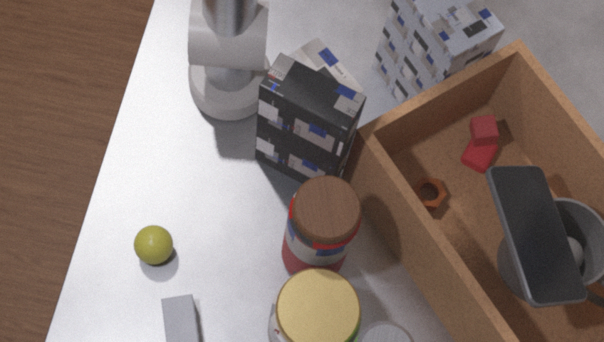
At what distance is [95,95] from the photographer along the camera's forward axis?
1.910m

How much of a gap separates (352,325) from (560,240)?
220 mm

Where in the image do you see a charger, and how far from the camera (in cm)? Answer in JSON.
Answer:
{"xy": [478, 157], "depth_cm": 89.3}

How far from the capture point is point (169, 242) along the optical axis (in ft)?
2.702

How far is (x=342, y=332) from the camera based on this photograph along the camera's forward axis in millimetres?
726

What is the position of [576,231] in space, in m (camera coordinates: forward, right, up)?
(0.859, 0.285, -0.063)

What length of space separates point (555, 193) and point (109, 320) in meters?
0.491

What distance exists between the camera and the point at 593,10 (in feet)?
3.287

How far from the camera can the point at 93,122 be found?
1.885 m

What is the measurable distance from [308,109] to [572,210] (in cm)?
30.0

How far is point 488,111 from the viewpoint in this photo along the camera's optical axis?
0.937m

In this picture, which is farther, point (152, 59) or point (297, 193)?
point (152, 59)

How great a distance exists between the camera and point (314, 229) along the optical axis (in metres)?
0.714

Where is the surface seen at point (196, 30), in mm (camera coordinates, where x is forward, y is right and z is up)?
(789, -100, 134)

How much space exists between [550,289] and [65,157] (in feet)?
4.383

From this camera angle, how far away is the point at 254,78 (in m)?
0.894

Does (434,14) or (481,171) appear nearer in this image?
(434,14)

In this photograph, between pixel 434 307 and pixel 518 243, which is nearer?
pixel 518 243
